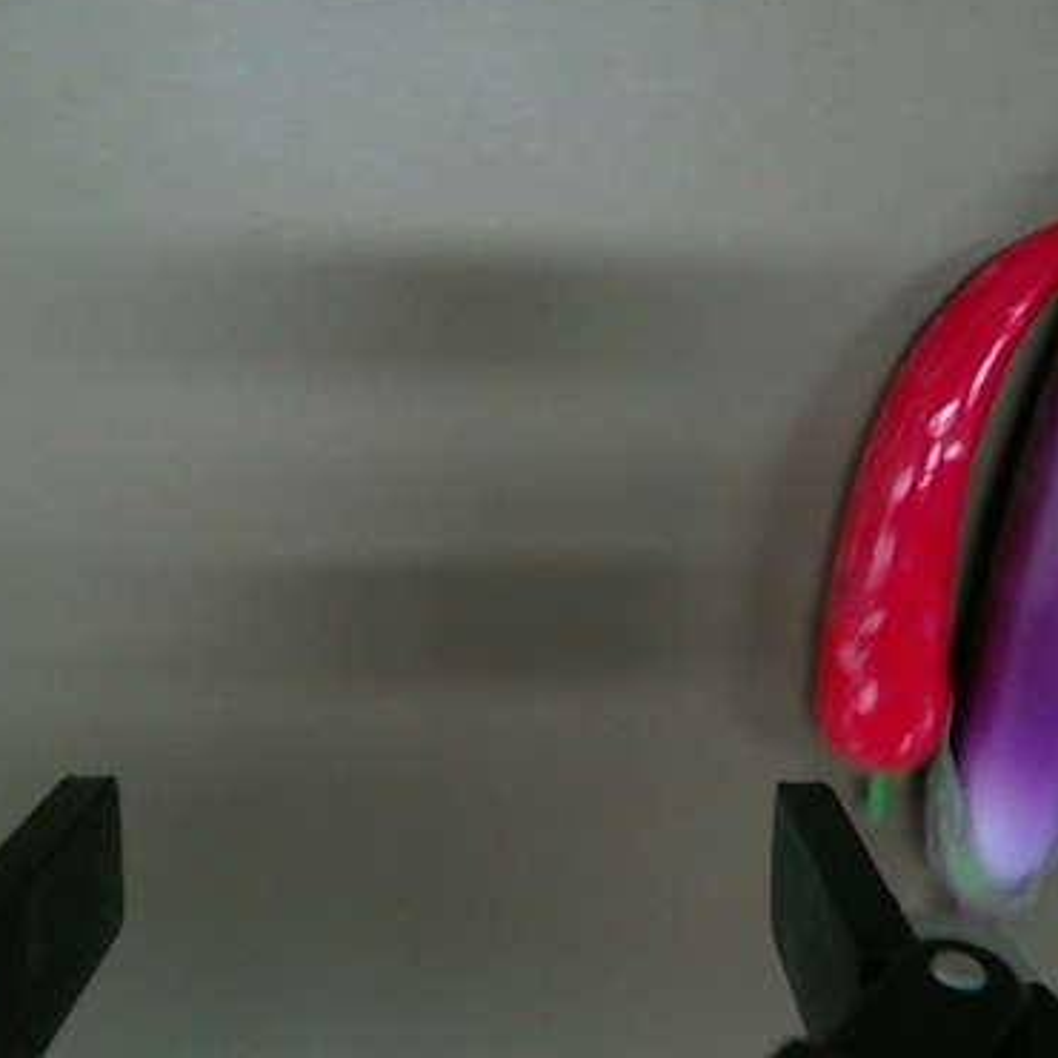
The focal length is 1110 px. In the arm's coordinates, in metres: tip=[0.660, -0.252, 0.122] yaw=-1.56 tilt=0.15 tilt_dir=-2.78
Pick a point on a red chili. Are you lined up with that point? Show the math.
Red chili: pixel (885, 670)
Going straight down, the gripper lands at: (454, 513)
Offset right in the picture ~ 0.108 m
Offset up in the picture ~ -0.039 m
Picture right, in the arm's axes = (cos(yaw), sin(yaw)) = (cos(-1.56), sin(-1.56)) = (0.011, -1.000)
Picture up, in the arm's axes = (-sin(yaw), cos(yaw)) = (1.000, 0.011)
Move = offset right * picture right + offset up * picture up = 0.108 * (0.011, -1.000) + (-0.039) * (1.000, 0.011) = (-0.038, -0.108) m
Target = tip + move = (0.660, -0.252) + (-0.038, -0.108) = (0.622, -0.360) m
Length of the move = sqrt((-0.038)**2 + (-0.108)**2) = 0.114 m
Lined up (within 0.02 m)? 0.114 >= 0.02, so no
